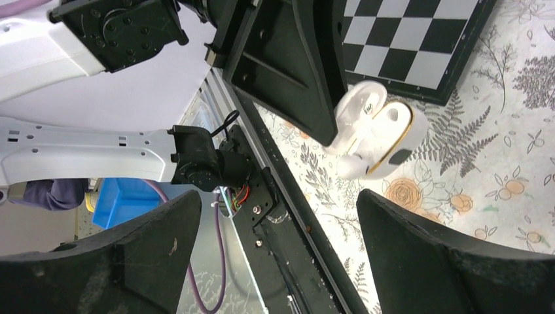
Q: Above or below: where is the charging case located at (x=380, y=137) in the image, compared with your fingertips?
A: above
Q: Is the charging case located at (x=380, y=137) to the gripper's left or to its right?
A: right
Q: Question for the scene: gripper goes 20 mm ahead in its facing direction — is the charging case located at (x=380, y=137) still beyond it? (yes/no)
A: yes
